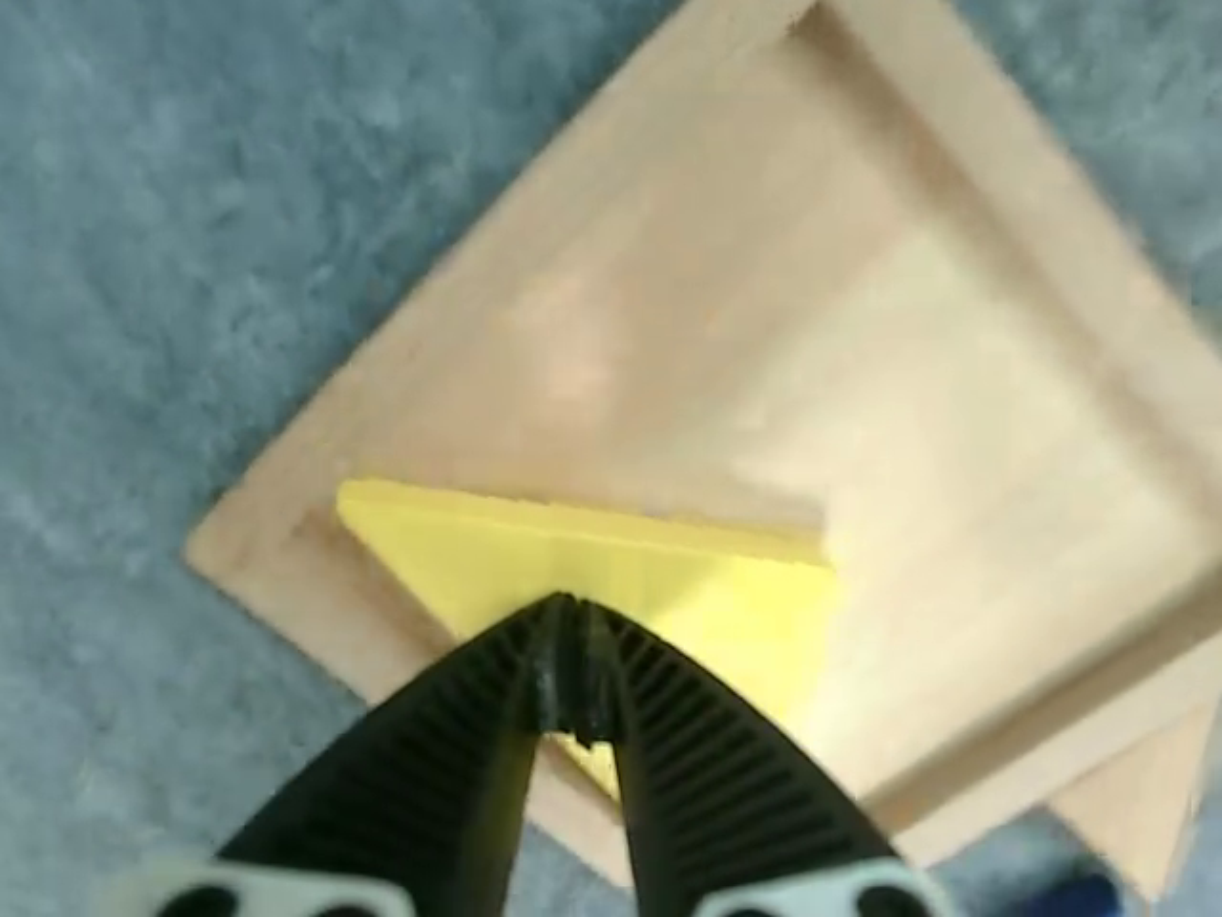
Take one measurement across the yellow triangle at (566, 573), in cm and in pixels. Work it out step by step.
Actual span: about 7.2 cm
Opposite edges: (336, 512), (823, 641)
Span in pixels = sqrt((823 - 336)^2 + (641 - 512)^2) = 504 px
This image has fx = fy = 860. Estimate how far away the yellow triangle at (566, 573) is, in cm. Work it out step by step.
Depth = focal length * actual span / span in pixels = 860 * 7.2 / 504 = 12.3 cm
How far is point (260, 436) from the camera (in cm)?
12.5
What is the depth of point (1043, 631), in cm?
13.4
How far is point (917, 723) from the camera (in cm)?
14.1
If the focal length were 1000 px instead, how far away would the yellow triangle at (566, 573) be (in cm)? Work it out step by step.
Depth = focal length * actual span / span in pixels = 1000 * 7.2 / 504 = 14.3 cm
